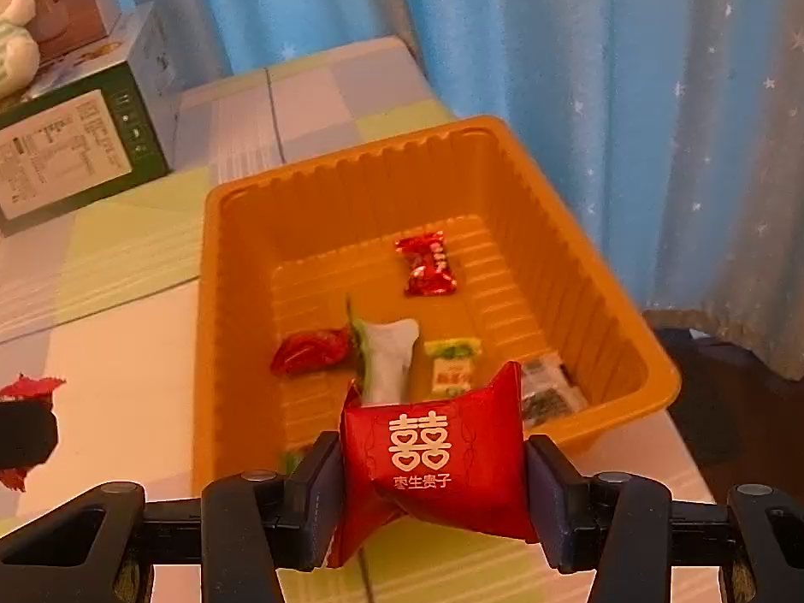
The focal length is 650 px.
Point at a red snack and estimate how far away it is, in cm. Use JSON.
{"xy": [424, 250], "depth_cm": 42.5}
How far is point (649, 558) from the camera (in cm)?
7.1
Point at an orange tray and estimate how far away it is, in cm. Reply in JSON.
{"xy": [296, 239], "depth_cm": 45.2}
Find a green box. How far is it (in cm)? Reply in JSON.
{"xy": [86, 134], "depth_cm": 53.5}
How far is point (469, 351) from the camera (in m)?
0.361
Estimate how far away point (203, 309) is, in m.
0.342
